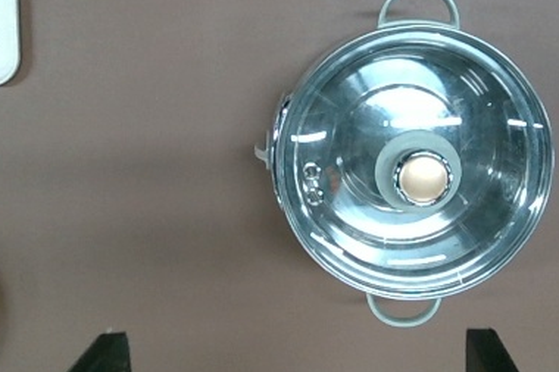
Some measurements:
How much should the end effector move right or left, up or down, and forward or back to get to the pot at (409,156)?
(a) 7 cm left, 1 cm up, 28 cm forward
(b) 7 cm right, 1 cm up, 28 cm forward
b
